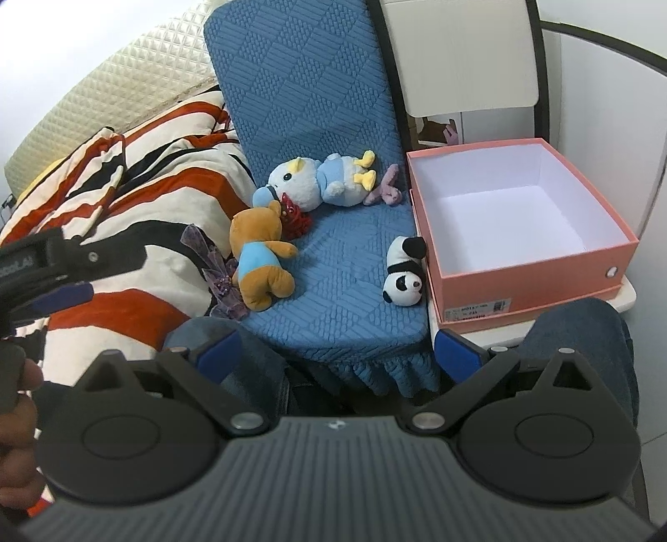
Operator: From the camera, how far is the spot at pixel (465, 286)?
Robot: 322 millimeters.
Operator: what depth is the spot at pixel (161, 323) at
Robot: 424 millimeters.
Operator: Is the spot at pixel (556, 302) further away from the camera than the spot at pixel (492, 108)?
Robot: No.
